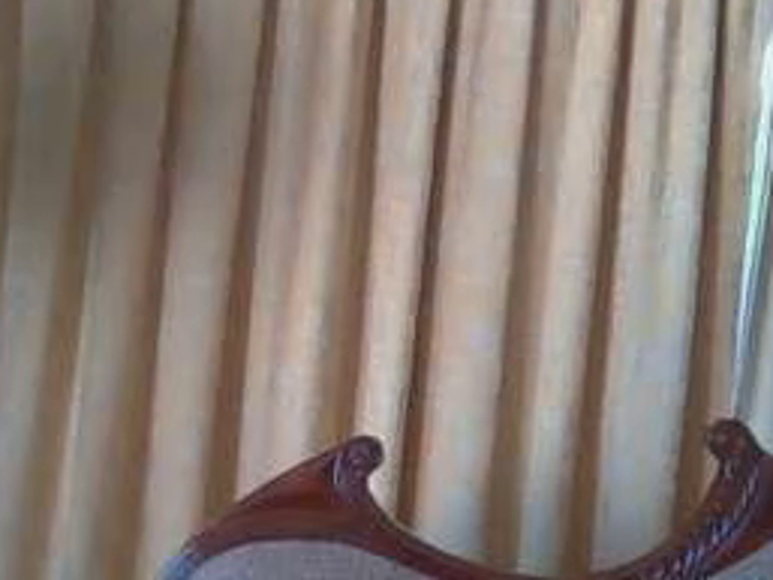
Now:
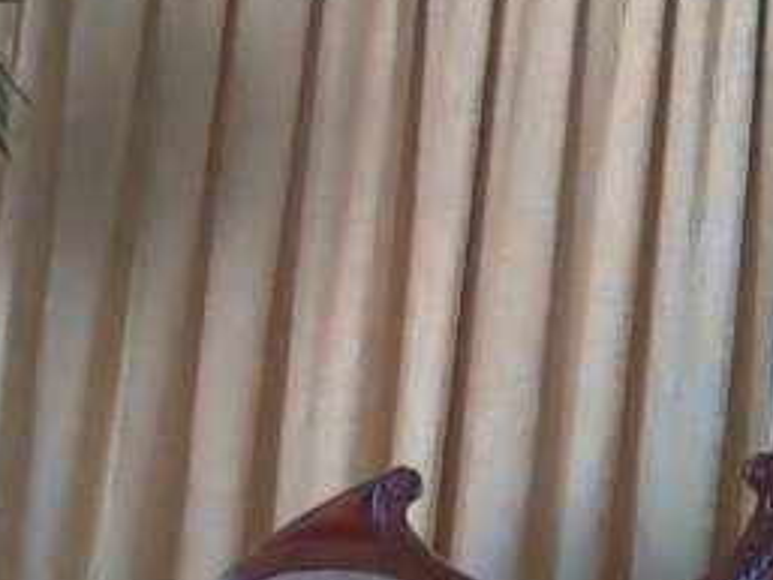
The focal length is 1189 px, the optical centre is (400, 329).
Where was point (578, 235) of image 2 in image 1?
[540, 203]
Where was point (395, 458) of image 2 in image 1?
[357, 427]
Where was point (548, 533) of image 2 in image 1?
[511, 499]
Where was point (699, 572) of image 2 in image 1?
[660, 537]
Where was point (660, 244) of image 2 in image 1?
[621, 212]
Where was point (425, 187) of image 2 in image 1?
[386, 155]
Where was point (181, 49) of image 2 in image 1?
[137, 15]
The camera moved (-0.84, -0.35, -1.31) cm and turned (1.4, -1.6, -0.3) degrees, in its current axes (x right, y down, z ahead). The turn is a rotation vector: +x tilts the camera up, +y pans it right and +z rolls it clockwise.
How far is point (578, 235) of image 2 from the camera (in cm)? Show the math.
Match in image 1: (540, 203)
Lens distortion: small
Corrected for the turn = (540, 203) rotated by (-1.4, 1.6, 0.3) degrees = (574, 233)
Disparity in x = 574 - 578 = -4 px, too small to triangulate
Depth: about 235.8 cm
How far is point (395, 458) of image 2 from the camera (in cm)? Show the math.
Match in image 1: (357, 427)
Lens distortion: small
Corrected for the turn = (357, 427) rotated by (-1.4, 1.6, 0.3) degrees = (390, 456)
Disparity in x = 390 - 395 = -5 px, too small to triangulate
Depth: about 236.3 cm
